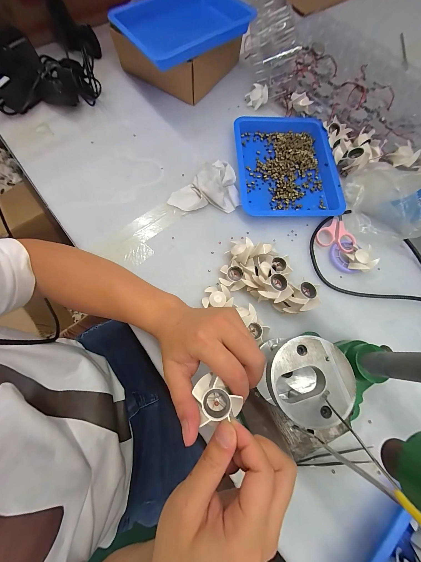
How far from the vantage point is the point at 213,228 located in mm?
352

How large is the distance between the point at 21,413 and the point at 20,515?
8.0 cm

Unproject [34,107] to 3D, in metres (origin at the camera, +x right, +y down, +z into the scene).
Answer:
(-0.347, -0.342, 0.412)

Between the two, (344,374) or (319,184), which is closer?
(344,374)

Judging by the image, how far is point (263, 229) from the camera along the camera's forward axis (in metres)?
0.35

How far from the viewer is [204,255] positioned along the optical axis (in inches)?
13.39

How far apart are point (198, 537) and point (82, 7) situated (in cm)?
83.1

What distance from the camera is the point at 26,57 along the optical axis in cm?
41.3

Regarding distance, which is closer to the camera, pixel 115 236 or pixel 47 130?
pixel 115 236

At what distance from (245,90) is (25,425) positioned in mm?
637

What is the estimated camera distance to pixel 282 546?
0.24 metres

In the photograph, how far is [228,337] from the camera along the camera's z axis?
0.19 meters

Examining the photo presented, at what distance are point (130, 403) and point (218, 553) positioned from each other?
0.985 ft

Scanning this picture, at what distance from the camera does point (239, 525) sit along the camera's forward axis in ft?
0.45

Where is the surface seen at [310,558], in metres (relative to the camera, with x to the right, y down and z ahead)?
(0.113, 0.314, 0.237)

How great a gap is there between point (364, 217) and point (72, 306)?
0.47 metres

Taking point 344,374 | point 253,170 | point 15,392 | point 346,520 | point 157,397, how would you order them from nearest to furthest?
1. point 344,374
2. point 15,392
3. point 346,520
4. point 253,170
5. point 157,397

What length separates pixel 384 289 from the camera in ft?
1.07

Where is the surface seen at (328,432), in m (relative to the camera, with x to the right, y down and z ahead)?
(0.140, 0.179, 0.247)

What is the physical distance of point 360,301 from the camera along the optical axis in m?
0.32

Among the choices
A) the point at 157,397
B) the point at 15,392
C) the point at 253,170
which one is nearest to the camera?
the point at 15,392

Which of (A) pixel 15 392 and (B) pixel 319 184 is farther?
(B) pixel 319 184

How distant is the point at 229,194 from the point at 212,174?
0.155 ft
